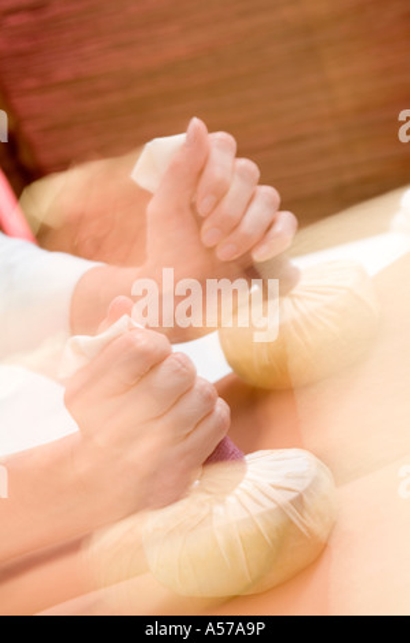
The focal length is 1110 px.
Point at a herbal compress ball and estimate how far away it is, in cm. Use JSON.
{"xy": [309, 329], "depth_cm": 65.0}
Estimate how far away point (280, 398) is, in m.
0.65
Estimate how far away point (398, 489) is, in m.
0.54
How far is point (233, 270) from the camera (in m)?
0.68
